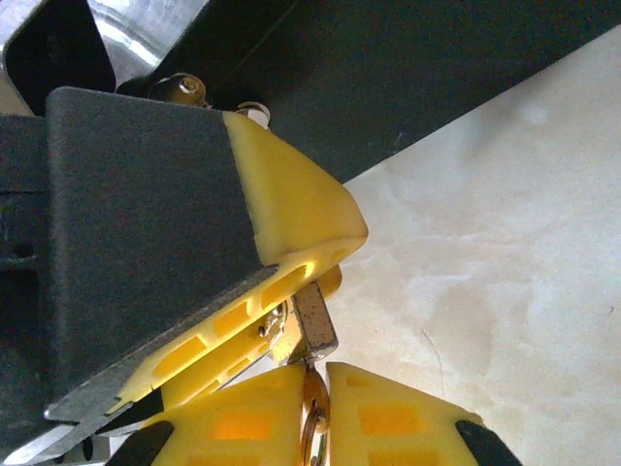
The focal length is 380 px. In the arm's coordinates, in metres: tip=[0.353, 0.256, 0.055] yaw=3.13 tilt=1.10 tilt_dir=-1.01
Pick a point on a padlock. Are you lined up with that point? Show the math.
Padlock: at (317, 325)
Spot straight below the gripper: (313, 381)
Error right in the picture ≈ 0.012 m
Error up in the picture ≈ 0.011 m
Picture right, in the arm's axes = (cos(yaw), sin(yaw)) = (cos(3.13), sin(3.13)) = (-1.000, 0.012)
Picture up, in the arm's axes = (-sin(yaw), cos(yaw)) = (-0.012, -1.000)
Move = error right × picture right + error up × picture up = 0.012 × (-1.000, 0.012) + 0.011 × (-0.012, -1.000) = (-0.012, -0.011) m
Goal = tip + move = (0.353, 0.256) + (-0.012, -0.011) = (0.341, 0.245) m
Length of the move = √((-0.012)² + (-0.011)²) = 0.016 m
Lined up (within 0.02 m)? 0.016 < 0.02, so yes
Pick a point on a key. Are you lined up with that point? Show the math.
Key: at (315, 396)
Spot straight below the gripper: (313, 381)
Error right in the picture ≈ 0.004 m
Error up in the picture ≈ -0.004 m
Picture right, in the arm's axes = (cos(yaw), sin(yaw)) = (cos(3.13), sin(3.13)) = (-1.000, 0.012)
Picture up, in the arm's axes = (-sin(yaw), cos(yaw)) = (-0.012, -1.000)
Move = error right × picture right + error up × picture up = 0.004 × (-1.000, 0.012) + (-0.004) × (-0.012, -1.000) = (-0.004, 0.004) m
Goal = tip + move = (0.353, 0.256) + (-0.004, 0.004) = (0.349, 0.260) m
Length of the move = √((-0.004)² + 0.004²) = 0.006 m
Lined up (within 0.02 m)? 0.006 < 0.02, so yes
